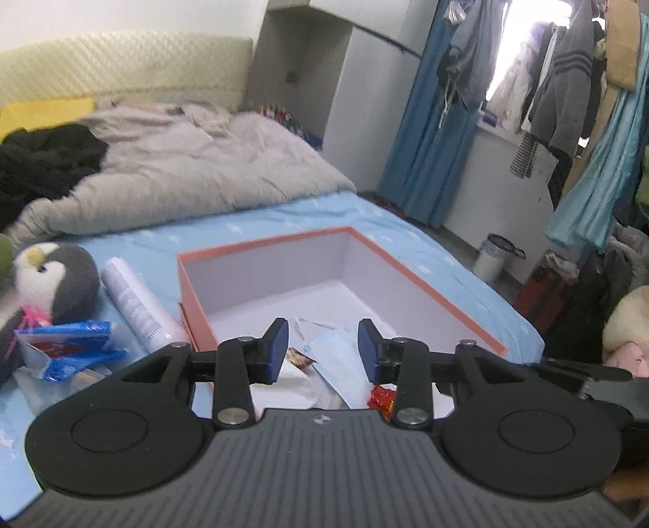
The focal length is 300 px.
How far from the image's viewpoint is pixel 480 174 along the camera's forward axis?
1.97 meters

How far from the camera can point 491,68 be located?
1.04 meters

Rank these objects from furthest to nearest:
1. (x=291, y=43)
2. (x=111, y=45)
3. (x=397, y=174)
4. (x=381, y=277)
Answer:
(x=397, y=174) > (x=291, y=43) > (x=111, y=45) > (x=381, y=277)

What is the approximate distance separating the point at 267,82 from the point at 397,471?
2.16 meters

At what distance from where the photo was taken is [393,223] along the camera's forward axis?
0.87 m

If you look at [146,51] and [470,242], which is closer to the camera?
[146,51]

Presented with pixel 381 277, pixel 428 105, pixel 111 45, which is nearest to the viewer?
pixel 381 277

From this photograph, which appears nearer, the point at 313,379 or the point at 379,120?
the point at 313,379

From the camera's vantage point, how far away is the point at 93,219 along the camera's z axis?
46.2 centimetres

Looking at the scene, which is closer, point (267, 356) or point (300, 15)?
point (267, 356)

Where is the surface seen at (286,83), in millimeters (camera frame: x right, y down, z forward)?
(-263, -1202, 1887)

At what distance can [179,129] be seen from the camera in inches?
34.90

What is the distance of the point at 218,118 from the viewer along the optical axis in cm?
118.2

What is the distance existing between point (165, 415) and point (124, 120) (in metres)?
1.07

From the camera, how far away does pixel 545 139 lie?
77.2cm

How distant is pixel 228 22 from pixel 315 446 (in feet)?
6.91

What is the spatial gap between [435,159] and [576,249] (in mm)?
1198

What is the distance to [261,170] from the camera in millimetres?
838

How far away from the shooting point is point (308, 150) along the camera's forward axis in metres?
1.14

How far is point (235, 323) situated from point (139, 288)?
0.15 meters

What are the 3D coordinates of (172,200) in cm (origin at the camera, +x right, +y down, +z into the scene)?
(-31.3, -11.2, 56.4)

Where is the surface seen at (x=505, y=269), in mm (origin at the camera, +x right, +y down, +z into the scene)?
(1308, 108, 1926)

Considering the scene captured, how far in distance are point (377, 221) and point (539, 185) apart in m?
1.54
